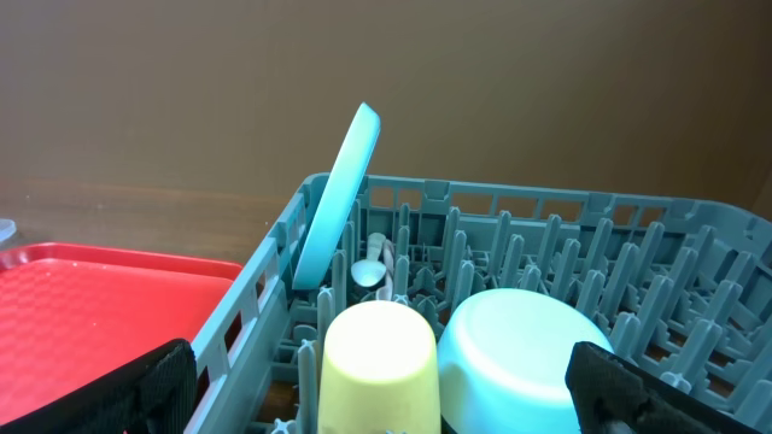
Do I correct left or right to get aligned with the white spoon located at 367,271? -> left
Do I correct left or right to get aligned with the plate located at 338,198? -> left
